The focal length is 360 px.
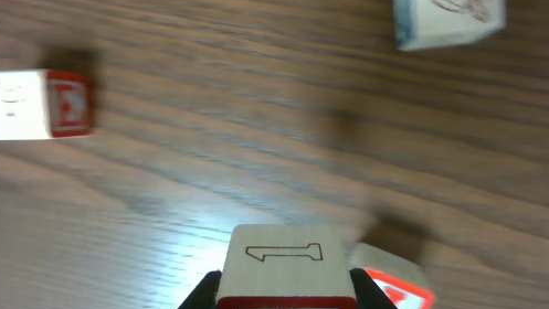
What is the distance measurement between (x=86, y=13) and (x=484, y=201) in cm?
21.0

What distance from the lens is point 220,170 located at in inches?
6.95

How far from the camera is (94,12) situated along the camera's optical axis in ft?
0.586

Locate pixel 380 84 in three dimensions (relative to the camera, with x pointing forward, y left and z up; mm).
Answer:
(163, -48, 32)

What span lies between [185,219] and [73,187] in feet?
0.206

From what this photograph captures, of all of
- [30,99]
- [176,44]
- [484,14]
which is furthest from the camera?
[176,44]

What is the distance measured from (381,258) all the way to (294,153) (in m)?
0.062

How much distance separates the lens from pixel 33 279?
0.197 meters

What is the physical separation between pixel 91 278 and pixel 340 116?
0.516 feet

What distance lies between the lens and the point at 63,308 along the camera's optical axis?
196 mm

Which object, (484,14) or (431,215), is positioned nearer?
(484,14)

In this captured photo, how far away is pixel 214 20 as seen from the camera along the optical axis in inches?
6.72

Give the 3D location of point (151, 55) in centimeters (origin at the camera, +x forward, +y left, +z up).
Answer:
(17.6, 5.9, 4.8)

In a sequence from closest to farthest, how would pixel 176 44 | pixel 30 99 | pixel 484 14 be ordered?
pixel 484 14 → pixel 30 99 → pixel 176 44

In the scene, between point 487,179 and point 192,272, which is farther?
point 192,272

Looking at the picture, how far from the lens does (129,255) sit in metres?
0.188

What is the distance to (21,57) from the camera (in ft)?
0.611

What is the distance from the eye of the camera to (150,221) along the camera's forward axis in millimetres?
184

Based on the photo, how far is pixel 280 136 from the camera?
171mm

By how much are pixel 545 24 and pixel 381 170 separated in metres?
0.092

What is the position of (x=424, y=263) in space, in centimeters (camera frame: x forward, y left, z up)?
(16.7, -7.1, -5.2)

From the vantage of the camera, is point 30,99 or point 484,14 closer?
point 484,14

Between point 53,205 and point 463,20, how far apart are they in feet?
0.690
